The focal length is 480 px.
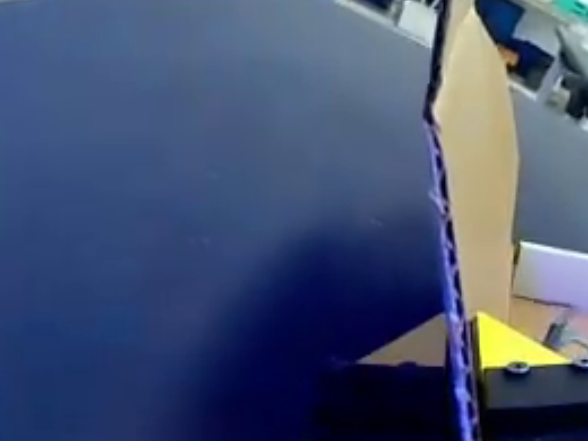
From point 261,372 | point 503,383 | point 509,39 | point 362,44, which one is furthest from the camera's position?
point 509,39

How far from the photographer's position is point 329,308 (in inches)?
9.13

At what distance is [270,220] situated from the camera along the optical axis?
0.886 feet

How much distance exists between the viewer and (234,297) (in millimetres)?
222

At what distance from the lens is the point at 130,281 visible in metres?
0.211

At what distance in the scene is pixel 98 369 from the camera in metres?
0.174

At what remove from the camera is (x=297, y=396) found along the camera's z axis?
18.9 cm

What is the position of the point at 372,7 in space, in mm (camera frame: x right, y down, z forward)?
(646, -1956, 4076)

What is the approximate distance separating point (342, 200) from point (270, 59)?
206 millimetres

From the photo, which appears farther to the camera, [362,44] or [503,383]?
[362,44]

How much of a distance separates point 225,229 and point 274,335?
6.9cm

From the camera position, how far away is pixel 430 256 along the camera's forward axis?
0.281 meters

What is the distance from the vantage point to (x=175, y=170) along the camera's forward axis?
27.9 cm

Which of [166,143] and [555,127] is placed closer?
[166,143]

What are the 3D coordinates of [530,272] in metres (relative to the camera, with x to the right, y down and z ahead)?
(0.134, 0.033, 0.252)

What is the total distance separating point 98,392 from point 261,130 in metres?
0.225

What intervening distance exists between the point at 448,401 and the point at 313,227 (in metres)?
0.201
